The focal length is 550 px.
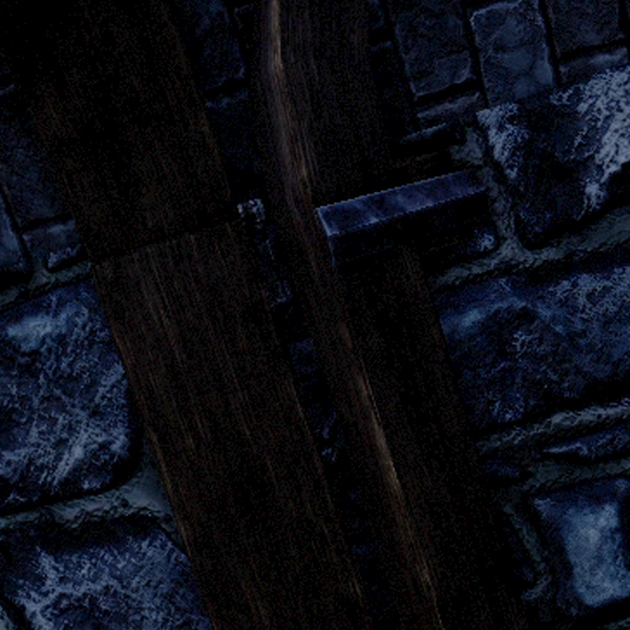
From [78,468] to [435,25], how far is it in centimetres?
141

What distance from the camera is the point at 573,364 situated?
1.35m

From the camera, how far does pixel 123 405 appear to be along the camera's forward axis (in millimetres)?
1436

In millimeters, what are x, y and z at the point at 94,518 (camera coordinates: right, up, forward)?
(-586, -538, 1480)

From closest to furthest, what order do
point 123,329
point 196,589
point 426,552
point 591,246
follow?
point 426,552
point 591,246
point 123,329
point 196,589

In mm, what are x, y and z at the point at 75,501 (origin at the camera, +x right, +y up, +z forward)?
(-636, -492, 1478)

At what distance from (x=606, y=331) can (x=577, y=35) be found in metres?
0.69

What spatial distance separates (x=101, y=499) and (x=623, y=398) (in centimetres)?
135

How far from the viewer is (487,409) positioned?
4.51ft

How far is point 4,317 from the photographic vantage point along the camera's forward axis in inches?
56.3

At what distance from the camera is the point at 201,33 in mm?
1259

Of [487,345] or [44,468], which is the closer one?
[487,345]

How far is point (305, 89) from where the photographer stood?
114 cm

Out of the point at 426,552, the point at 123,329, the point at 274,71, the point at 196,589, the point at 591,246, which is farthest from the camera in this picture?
the point at 196,589

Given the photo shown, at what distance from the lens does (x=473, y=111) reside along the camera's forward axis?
129cm

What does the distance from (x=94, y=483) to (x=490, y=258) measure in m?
1.17

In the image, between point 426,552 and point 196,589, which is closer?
point 426,552

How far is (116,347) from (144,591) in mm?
664

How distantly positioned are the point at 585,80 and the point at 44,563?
183 cm

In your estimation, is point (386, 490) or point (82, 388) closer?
point (386, 490)

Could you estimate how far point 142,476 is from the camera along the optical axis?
1.46 m

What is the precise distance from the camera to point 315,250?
1165mm

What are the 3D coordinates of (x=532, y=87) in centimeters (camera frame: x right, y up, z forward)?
(50, 53, 127)
